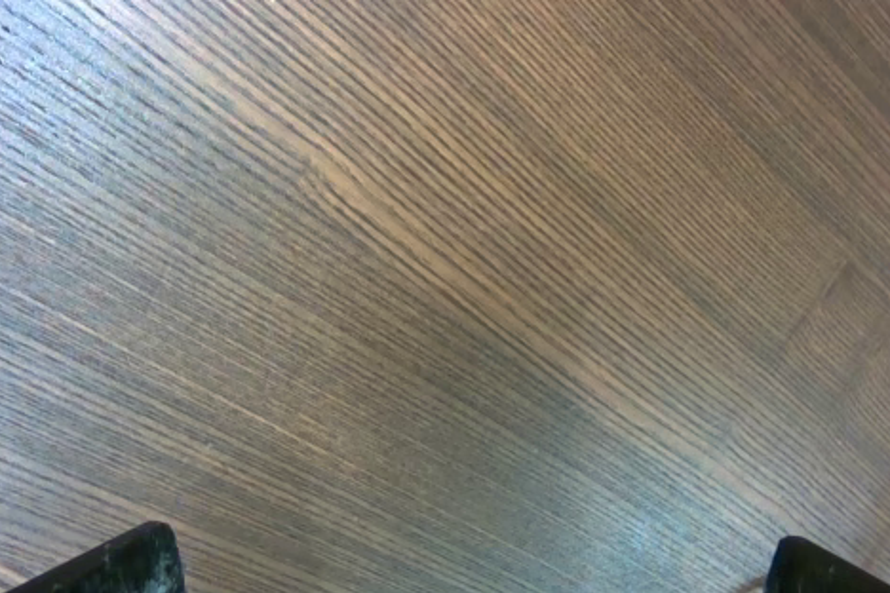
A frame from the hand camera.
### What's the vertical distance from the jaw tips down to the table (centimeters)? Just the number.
8.8

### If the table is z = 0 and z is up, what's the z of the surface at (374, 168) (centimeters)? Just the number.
0.0

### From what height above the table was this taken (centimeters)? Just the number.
17.2

